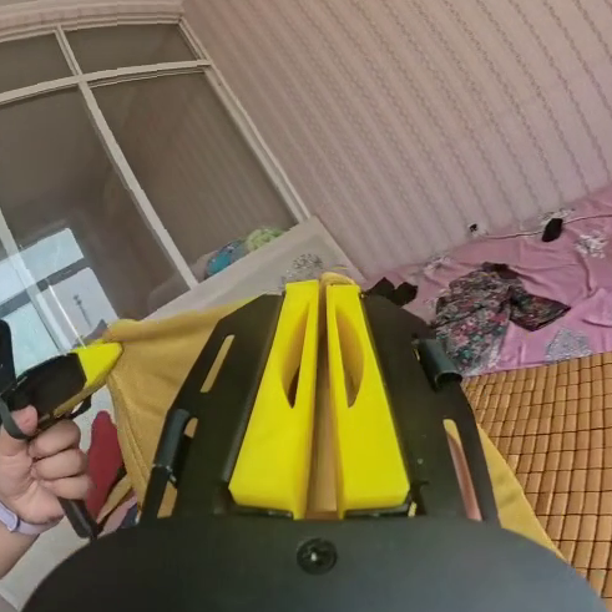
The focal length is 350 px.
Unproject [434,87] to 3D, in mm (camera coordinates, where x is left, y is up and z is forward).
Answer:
(-629, 1065, 1434)

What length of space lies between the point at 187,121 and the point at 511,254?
6.563ft

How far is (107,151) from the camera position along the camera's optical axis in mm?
1567

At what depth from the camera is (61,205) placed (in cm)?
142.3

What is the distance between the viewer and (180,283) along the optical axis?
1.702 metres

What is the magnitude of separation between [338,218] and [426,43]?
1.185 meters

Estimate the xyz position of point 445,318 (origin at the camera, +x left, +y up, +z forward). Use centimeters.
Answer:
(-40.0, -3.9, 95.3)

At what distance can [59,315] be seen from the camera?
4.376 ft

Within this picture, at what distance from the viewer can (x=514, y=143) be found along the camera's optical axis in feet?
4.464

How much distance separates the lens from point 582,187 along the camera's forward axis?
49.44 inches

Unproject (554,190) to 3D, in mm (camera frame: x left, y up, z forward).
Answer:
(-1187, 538, 1351)

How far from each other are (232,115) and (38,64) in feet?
4.276

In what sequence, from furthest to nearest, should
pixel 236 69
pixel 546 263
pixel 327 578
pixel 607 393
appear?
1. pixel 236 69
2. pixel 546 263
3. pixel 607 393
4. pixel 327 578

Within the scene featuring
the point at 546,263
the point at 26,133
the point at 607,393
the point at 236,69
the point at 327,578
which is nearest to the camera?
the point at 327,578

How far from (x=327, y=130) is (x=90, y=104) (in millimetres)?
1372

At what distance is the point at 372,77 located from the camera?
5.178 feet

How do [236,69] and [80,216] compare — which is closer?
[80,216]

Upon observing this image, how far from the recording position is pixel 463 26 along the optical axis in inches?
46.66

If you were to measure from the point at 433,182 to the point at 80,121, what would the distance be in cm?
195.3

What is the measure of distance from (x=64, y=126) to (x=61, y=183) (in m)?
0.343

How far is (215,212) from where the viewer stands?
6.569 feet

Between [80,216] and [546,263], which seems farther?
[80,216]

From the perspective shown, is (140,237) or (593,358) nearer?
(593,358)
